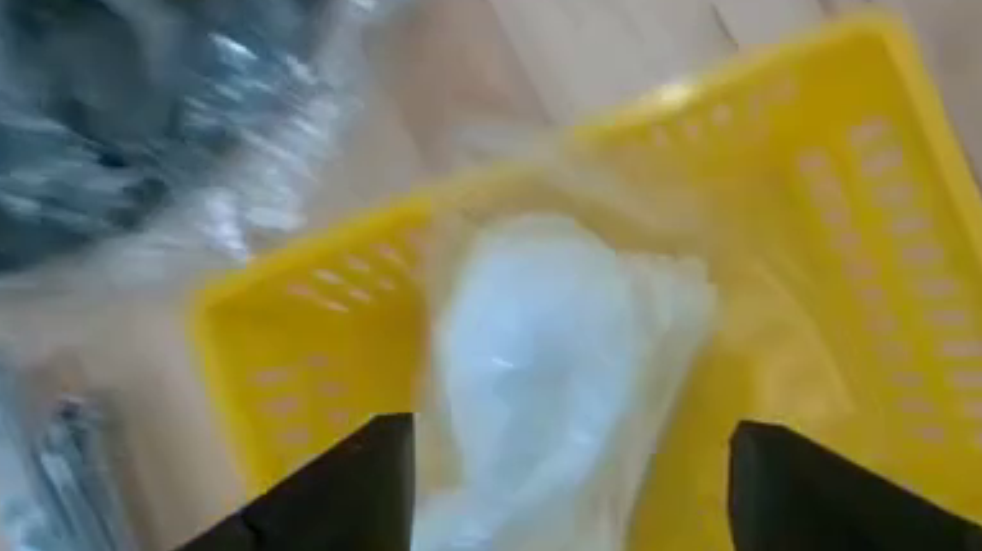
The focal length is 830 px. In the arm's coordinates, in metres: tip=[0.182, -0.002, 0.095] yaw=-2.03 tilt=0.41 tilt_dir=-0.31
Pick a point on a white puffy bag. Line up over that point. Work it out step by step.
White puffy bag: pixel (557, 393)
Where the gripper would land: (566, 412)
Gap right in the picture ≈ -0.002 m
Gap up in the picture ≈ 0.004 m
Picture right, in the arm's axes = (cos(yaw), sin(yaw)) = (cos(-2.03), sin(-2.03)) = (-0.443, -0.896)
Picture up, in the arm's axes = (-sin(yaw), cos(yaw)) = (0.896, -0.443)
Move = gap right × picture right + gap up × picture up = -0.002 × (-0.443, -0.896) + 0.004 × (0.896, -0.443) = (0.004, 0.000) m
New position = tip + move = (0.182, -0.002) + (0.004, 0.000) = (0.186, -0.002) m
Length of the move = √(0.004² + 0.000²) = 0.004 m
Already lined up (within 0.02 m)? 0.004 < 0.02, so yes
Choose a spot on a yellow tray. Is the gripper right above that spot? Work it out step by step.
Yellow tray: pixel (875, 224)
Where the gripper would land: (566, 412)
Gap right in the picture ≈ 0.068 m
Gap up in the picture ≈ 0.039 m
Picture right, in the arm's axes = (cos(yaw), sin(yaw)) = (cos(-2.03), sin(-2.03)) = (-0.443, -0.896)
Picture up, in the arm's axes = (-sin(yaw), cos(yaw)) = (0.896, -0.443)
Move = gap right × picture right + gap up × picture up = 0.068 × (-0.443, -0.896) + 0.039 × (0.896, -0.443) = (0.005, -0.078) m
New position = tip + move = (0.182, -0.002) + (0.005, -0.078) = (0.187, -0.080) m
Length of the move = √(0.005² + (-0.078)²) = 0.078 m
Lined up (within 0.02 m)? 0.078 ≥ 0.02, so no
